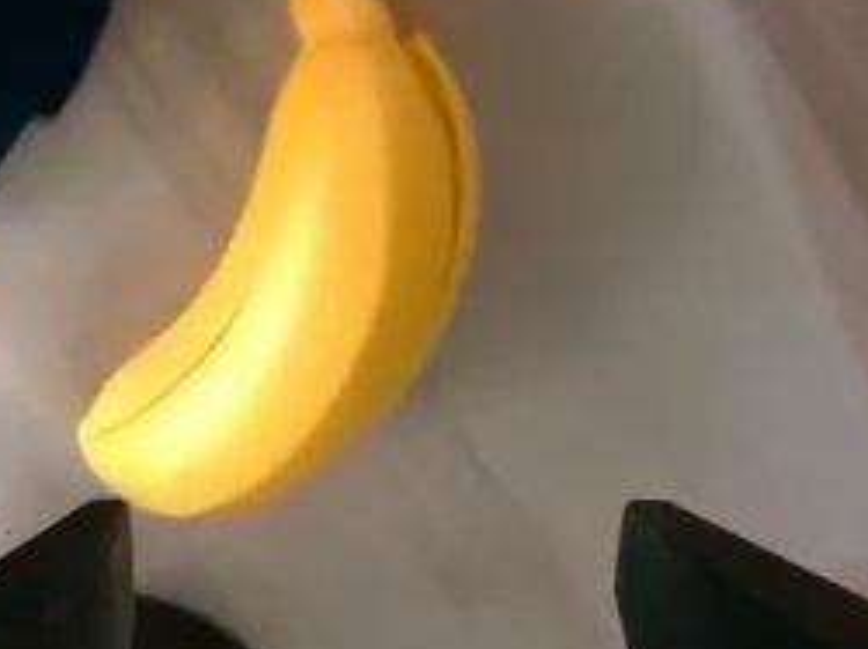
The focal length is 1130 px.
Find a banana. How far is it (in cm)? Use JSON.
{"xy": [296, 251], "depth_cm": 15.7}
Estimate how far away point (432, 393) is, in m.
0.208
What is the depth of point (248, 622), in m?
0.248
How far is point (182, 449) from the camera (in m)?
0.173
